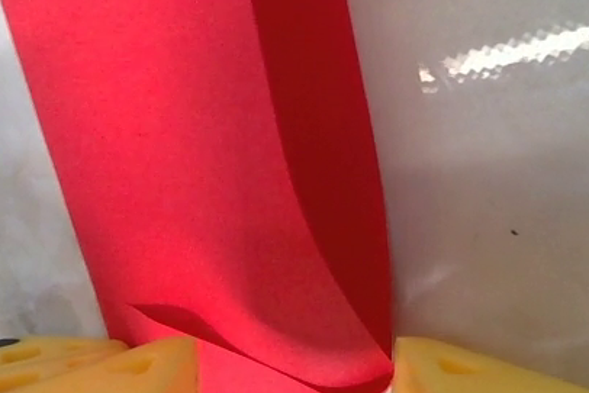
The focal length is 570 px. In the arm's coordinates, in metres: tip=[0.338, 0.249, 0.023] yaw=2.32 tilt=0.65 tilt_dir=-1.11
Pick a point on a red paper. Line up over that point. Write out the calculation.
Red paper: at (184, 44)
Where the gripper would land: (336, 329)
Gap right in the picture: about -0.030 m
Gap up in the picture: about 0.050 m
Picture right, in the arm's axes = (cos(yaw), sin(yaw)) = (cos(2.32), sin(2.32)) = (-0.681, 0.732)
Picture up, in the arm's axes = (-sin(yaw), cos(yaw)) = (-0.732, -0.681)
Move = gap right * picture right + gap up * picture up = -0.030 * (-0.681, 0.732) + 0.050 * (-0.732, -0.681) = (-0.016, -0.056) m
Goal = tip + move = (0.338, 0.249) + (-0.016, -0.056) = (0.322, 0.193) m
Distance to move = sqrt((-0.016)^2 + (-0.056)^2) = 0.058 m
Lined up to begin with (within 0.02 m)? 0.058 >= 0.02, so no
